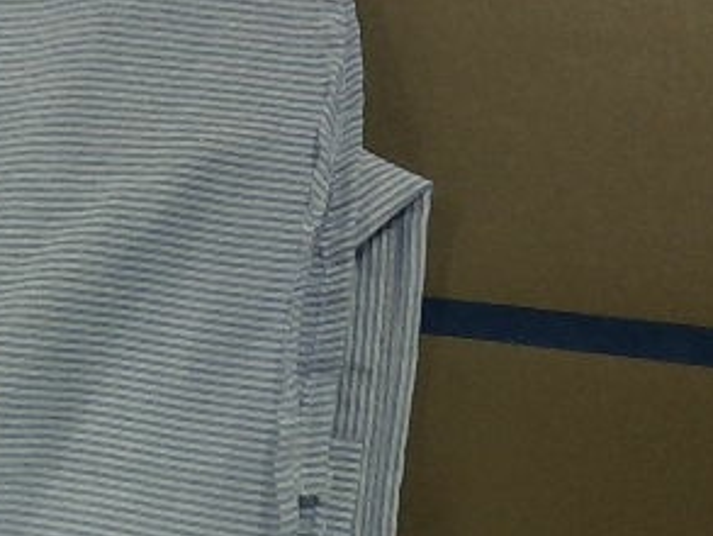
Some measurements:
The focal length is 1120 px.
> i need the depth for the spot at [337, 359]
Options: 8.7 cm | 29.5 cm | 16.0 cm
29.5 cm
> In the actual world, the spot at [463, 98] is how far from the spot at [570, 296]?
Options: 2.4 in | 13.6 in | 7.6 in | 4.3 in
2.4 in
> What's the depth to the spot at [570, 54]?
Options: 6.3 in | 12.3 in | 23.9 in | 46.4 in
12.3 in
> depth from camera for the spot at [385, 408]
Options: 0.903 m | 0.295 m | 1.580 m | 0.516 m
0.295 m
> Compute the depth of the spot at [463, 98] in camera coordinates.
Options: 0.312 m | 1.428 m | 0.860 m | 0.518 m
0.312 m
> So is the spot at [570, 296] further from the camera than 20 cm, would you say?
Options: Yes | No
Yes
